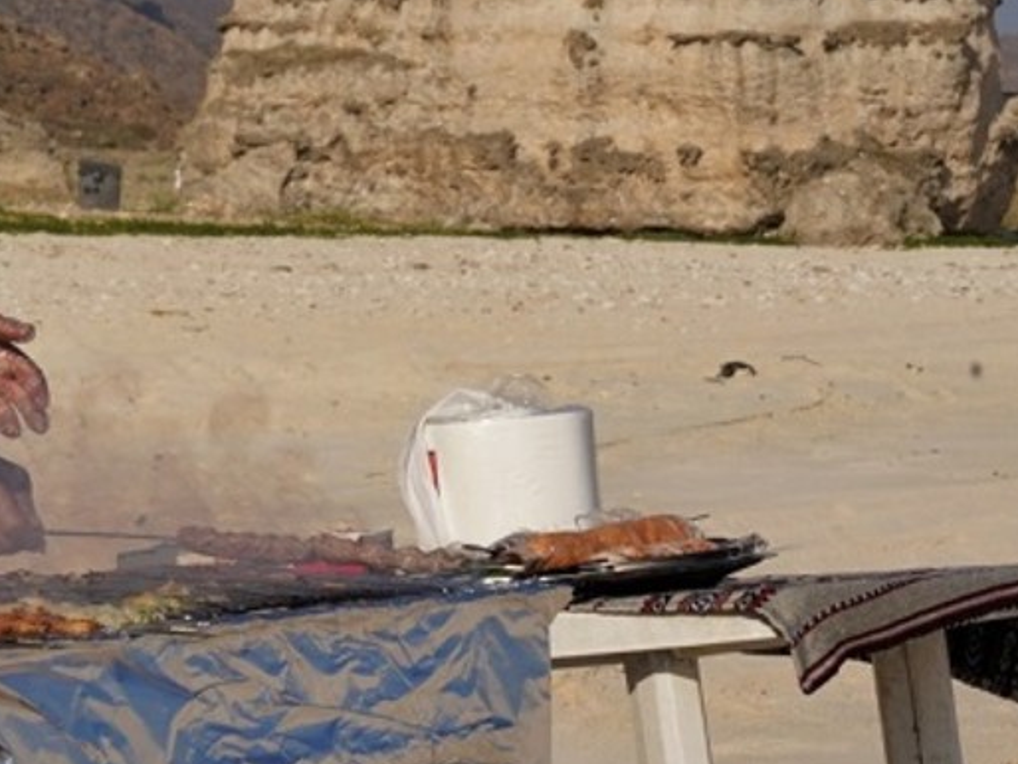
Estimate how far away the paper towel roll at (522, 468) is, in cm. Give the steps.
Endpoints: (426, 458), (596, 458)
Actual span ≈ 28.3 cm
Apparent span = 596 − 426 = 170 px
Focal length ≈ 2980 px
Distance from the camera = focal length × actual span / apparent span = 2980 × 28.3 / 170 = 496.1 cm
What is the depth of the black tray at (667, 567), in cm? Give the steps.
Endpoints: (571, 590), (773, 550)
Actual span ≈ 32.9 cm
Apparent span = √((773 − 571)² + (590 − 550)²) = 206 px
Distance from the camera = focal length × actual span / apparent span = 2980 × 32.9 / 206 = 475.9 cm
